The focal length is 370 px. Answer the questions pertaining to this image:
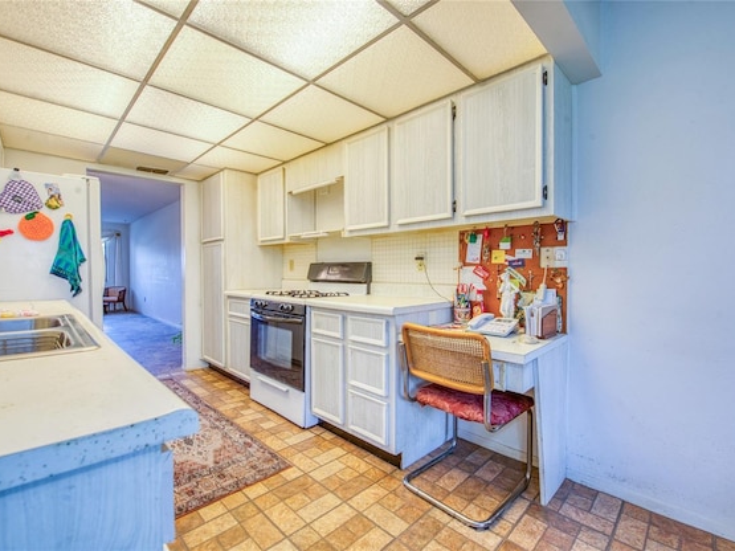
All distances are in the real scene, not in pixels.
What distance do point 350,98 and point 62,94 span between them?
1727 millimetres

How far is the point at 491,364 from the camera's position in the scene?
1688 mm

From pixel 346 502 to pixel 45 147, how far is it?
3643mm

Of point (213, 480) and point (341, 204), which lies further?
point (341, 204)

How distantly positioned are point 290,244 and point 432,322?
2232 mm

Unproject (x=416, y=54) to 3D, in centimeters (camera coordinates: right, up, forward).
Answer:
(25, 111, 185)

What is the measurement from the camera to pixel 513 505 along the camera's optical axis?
6.08 feet

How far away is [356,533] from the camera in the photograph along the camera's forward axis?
64.7 inches

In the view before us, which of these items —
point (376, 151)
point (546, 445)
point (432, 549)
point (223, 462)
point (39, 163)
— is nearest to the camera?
point (432, 549)

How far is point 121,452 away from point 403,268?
2.45 meters

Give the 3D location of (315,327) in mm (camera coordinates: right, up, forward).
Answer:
(-363, -367, 2575)

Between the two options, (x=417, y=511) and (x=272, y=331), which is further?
(x=272, y=331)

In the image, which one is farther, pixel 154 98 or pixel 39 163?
pixel 39 163

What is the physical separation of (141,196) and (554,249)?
21.4 ft

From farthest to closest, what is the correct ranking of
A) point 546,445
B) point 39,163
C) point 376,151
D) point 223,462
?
point 39,163 > point 376,151 > point 223,462 > point 546,445

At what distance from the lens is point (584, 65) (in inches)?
72.6

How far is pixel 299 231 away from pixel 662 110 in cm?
278

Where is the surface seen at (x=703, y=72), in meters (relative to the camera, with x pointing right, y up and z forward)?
(1.51, 0.91, 1.66)

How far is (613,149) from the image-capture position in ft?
6.26

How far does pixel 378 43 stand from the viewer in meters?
1.76

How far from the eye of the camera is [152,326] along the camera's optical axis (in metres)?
7.32

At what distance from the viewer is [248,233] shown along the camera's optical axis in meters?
3.99

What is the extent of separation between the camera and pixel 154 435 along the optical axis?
1.91ft
